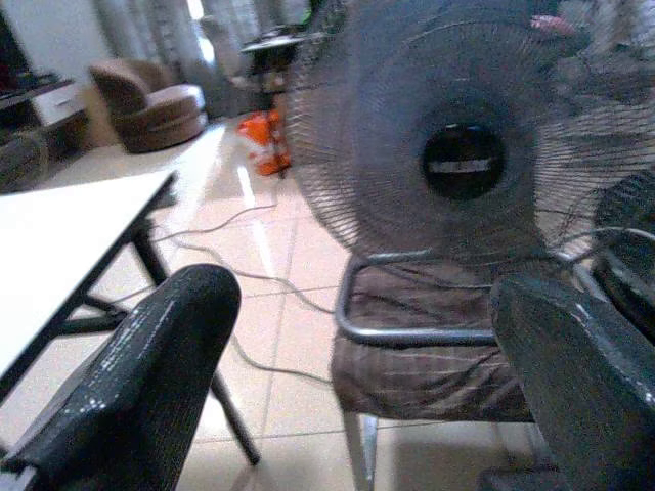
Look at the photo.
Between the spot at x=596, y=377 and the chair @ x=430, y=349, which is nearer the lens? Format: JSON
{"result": "spot at x=596, y=377"}

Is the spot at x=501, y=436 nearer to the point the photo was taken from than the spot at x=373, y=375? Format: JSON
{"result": false}

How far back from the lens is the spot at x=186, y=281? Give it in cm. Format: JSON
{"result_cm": 8.4}

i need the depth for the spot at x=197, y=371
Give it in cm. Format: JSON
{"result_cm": 8.0}

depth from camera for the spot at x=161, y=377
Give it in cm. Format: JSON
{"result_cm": 6.7}

